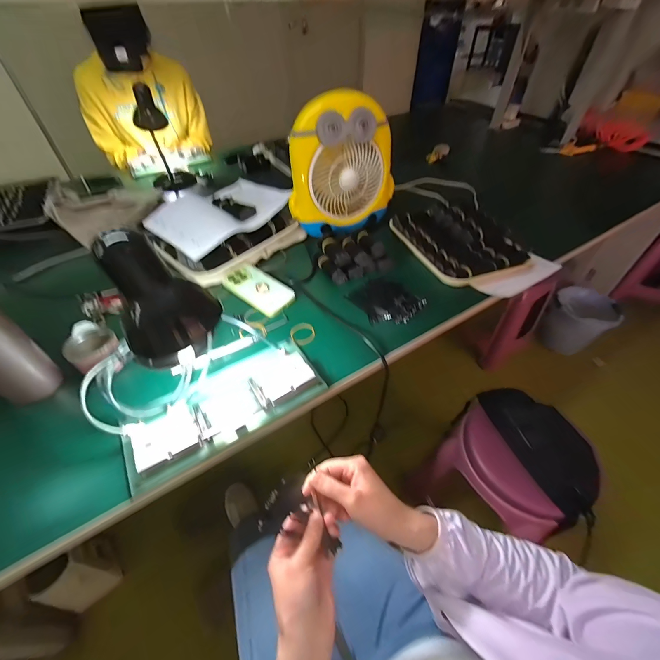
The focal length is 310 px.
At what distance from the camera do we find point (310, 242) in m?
0.789

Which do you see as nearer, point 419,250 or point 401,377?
point 419,250

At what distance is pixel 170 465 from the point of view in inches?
15.50

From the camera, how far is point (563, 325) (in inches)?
54.26

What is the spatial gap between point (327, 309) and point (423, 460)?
623 millimetres

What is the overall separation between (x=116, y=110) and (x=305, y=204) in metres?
1.039

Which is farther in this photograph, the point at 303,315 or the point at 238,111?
the point at 238,111

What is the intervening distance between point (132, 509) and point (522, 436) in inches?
28.38

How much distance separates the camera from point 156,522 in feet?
2.772

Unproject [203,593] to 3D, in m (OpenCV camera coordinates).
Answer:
(-0.334, 0.695, 0.810)

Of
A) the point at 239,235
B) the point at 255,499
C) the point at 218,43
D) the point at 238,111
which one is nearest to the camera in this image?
the point at 239,235

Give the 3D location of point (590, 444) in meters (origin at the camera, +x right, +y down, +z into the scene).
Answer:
(0.547, 0.241, 0.647)

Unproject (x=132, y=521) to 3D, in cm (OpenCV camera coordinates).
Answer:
(-52.8, 51.3, 82.3)

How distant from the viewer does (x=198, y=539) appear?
87.6cm

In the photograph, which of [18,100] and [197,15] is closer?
[18,100]

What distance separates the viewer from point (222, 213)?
0.685 metres

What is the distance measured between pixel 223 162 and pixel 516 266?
107.0cm

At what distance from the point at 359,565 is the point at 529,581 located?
255mm

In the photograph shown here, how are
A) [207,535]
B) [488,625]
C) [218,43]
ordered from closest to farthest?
1. [488,625]
2. [207,535]
3. [218,43]

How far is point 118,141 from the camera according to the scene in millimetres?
1240

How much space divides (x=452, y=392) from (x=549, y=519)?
86.1cm

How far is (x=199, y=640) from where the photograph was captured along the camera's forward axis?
2.450ft

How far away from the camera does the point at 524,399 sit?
70.0 cm
